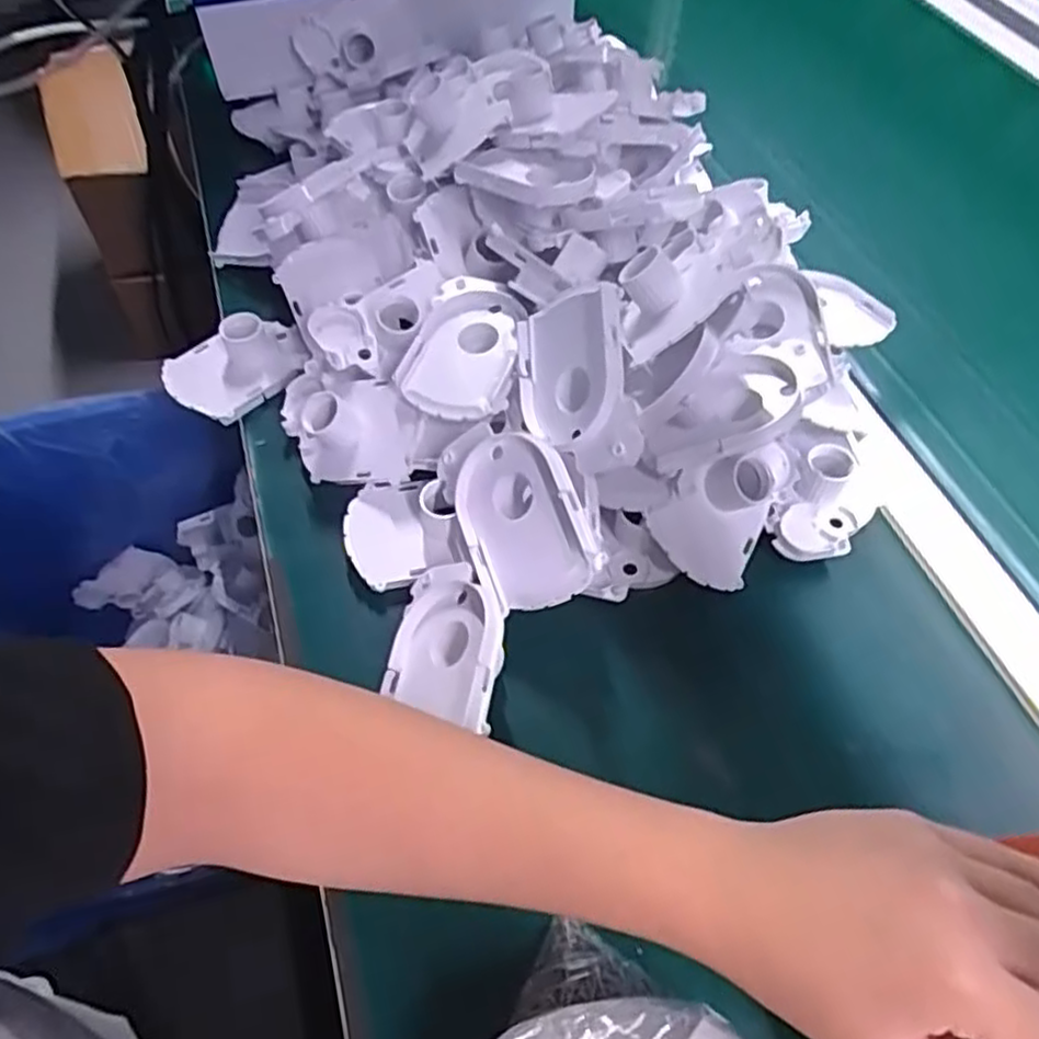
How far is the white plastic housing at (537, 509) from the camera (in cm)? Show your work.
Edges: (488, 429), (582, 593)
True size ≈ 9.6 cm
Size in pixels = sqrt((582 - 488)^2 + (593 - 429)^2) = 189 px
Focal length ≈ 770 px
Distance from the camera = focal length * true size / size in pixels = 770 * 9.6 / 189 = 39.1 cm
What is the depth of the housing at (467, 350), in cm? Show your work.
Edges: (477, 278), (443, 420)
True size ≈ 8.5 cm
Size in pixels = sqrt((477 - 443)^2 + (420 - 278)^2) = 146 px
Distance from the camera = focal length * true size / size in pixels = 770 * 8.5 / 146 = 44.8 cm
